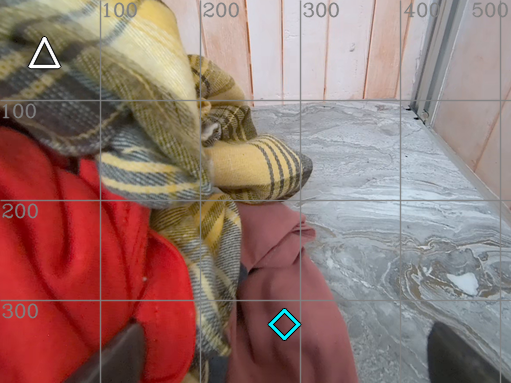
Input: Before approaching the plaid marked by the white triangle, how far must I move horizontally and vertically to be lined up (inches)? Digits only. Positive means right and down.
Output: [-2.5, -3.1]
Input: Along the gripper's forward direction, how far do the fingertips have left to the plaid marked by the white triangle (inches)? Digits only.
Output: 1.0
